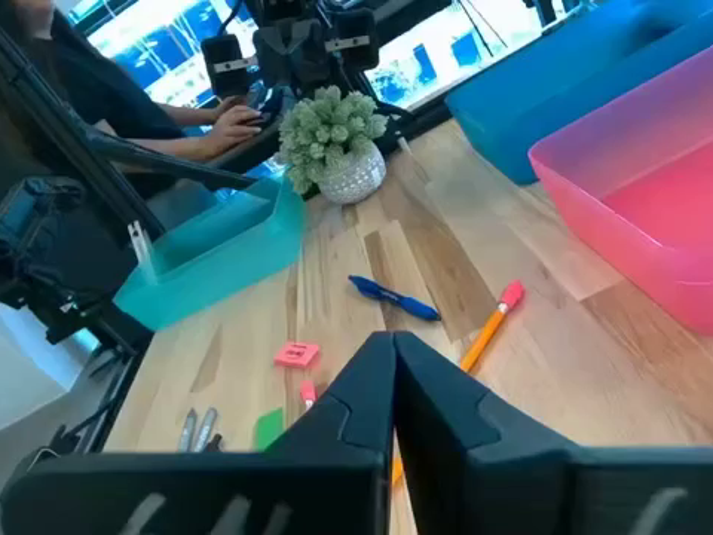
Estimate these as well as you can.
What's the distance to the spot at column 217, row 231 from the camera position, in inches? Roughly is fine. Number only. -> 30
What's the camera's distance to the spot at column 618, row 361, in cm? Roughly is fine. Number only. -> 26
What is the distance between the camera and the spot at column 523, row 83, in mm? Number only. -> 582
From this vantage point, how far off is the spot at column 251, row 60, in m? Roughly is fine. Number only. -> 0.53
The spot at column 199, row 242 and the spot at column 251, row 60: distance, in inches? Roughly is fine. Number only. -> 13
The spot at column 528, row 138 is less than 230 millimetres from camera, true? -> no
